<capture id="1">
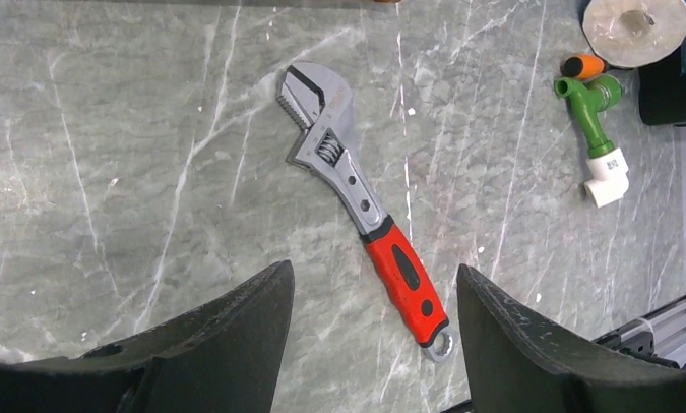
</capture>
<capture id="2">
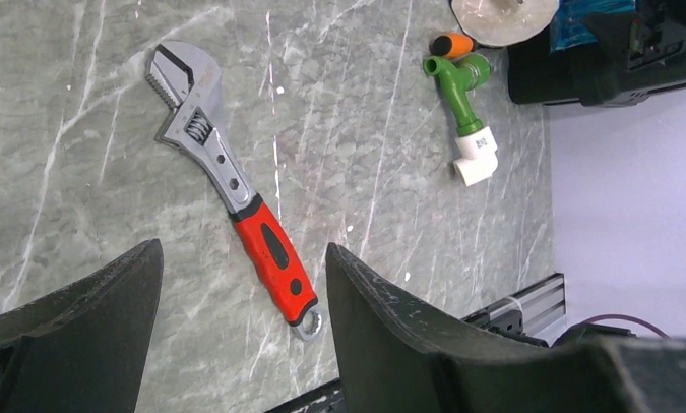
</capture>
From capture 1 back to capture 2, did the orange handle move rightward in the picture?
No
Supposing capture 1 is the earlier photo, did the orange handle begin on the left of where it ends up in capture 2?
No
